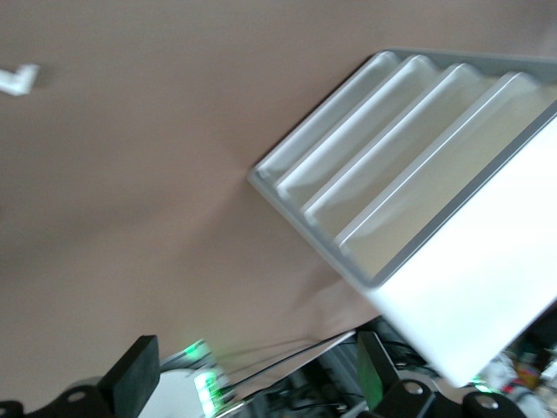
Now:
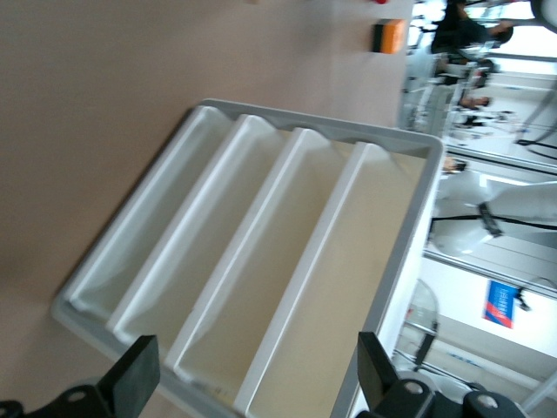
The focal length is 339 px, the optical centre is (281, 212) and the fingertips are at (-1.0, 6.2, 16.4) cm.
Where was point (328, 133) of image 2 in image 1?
[482, 65]
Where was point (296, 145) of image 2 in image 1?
[446, 75]
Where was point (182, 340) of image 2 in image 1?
[315, 198]
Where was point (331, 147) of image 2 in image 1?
[482, 79]
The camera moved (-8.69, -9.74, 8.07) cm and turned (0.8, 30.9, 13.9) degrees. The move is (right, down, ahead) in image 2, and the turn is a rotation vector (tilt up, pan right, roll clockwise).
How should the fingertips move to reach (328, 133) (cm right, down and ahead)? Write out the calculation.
In image 1: (482, 65)
Lens distortion: small
Corrected for the turn = (482, 65) rotated by (-0.8, -30.9, -13.9) degrees = (247, 70)
Shift in x = 247 - 328 = -81 px
Pixels from centre = 247 - 281 = -34 px
Depth = (focal length · move right - pixels from centre · move ahead) / shift = (339 · (-8.69) - (-34) · 8.07) / (-81) = (-2945.91 - (-274.38)) / (-81) = -2671.53 / (-81) = 33.0 cm
Right of the camera = (x - centre x) · depth / focal length = (328 - 281) · 33.0 / 339 = 4.6 cm
Down from the camera = (y - centre y) · depth / focal length = (133 - 212) · 33.0 / 339 = -7.7 cm
Offset = (right, down, depth) - fingertips = (4.6, -7.7, 33.0) - (-1.0, 6.2, 16.4) = (5.6, -13.9, 16.6) cm
Is that point where the fingertips would close? no
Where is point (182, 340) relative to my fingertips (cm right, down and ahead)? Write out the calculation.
In image 1: (315, 198)
Lens distortion: small
Corrected for the turn = (315, 198) rotated by (-0.8, -30.9, -13.9) degrees = (119, 217)
Shift in y = 217 - 340 = -123 px
Pixels from centre = 217 - 212 = 5 px
Depth = (focal length · move down - pixels from centre · move ahead) / shift = (339 · (-9.74) - 5 · 8.07) / (-123) = (-3301.86 - 40.35) / (-123) = -3342.21 / (-123) = 27.2 cm
Right of the camera = (x - centre x) · depth / focal length = (182 - 281) · 27.2 / 339 = -7.9 cm
Down from the camera = (y - centre y) · depth / focal length = (340 - 212) · 27.2 / 339 = 10.3 cm
Offset = (right, down, depth) - fingertips = (-7.9, 10.3, 27.2) - (-1.0, 6.2, 16.4) = (-6.9, 4.1, 10.8) cm
Is that point where the fingertips would close? no
